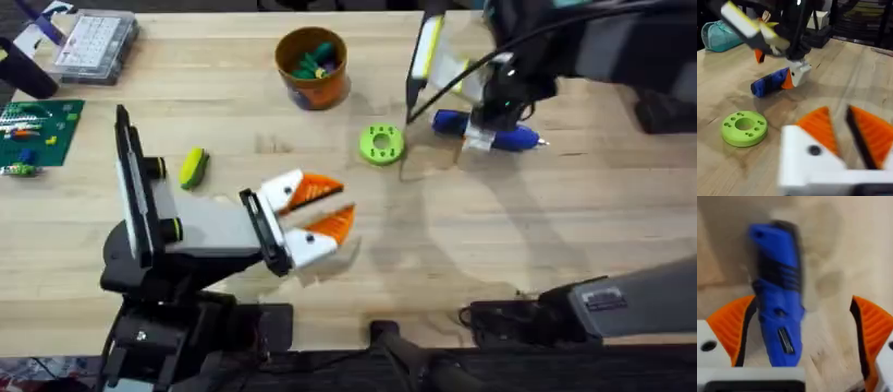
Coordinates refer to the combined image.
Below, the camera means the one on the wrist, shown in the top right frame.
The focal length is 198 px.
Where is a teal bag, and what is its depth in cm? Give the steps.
Pixel: (724, 34)
Opposite edges: (715, 21), (725, 50)
Size in pixels = √((725 - 715)² + (50 - 21)²) = 31 px
Real size ≈ 10.7 cm
Depth = focal length · real size / size in pixels = 198 · 10.7 / 31 = 68.3 cm
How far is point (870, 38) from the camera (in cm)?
166.7
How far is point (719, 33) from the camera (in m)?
0.708
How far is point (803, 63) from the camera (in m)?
0.450
